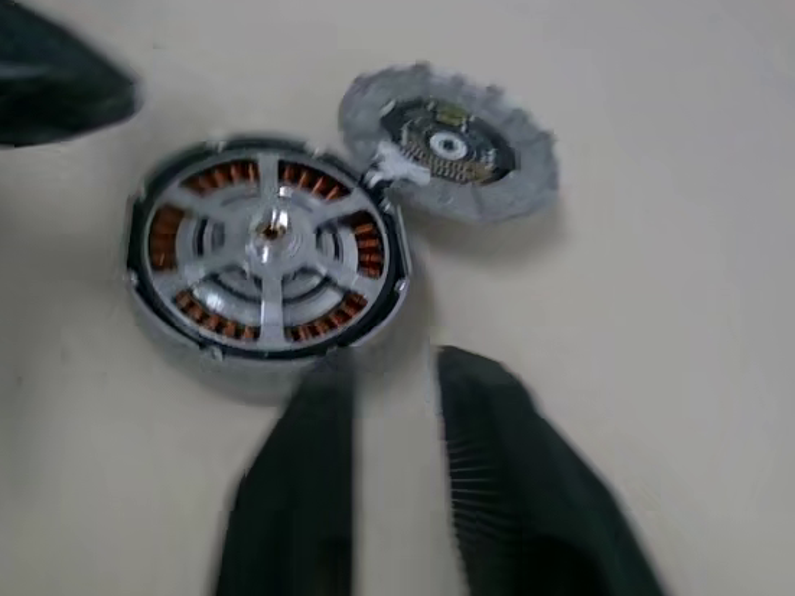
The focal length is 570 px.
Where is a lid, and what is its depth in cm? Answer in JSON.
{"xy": [463, 155], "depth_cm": 23.4}
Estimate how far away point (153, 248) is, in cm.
18.1
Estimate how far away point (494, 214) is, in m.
0.21
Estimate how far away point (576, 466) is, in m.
0.07
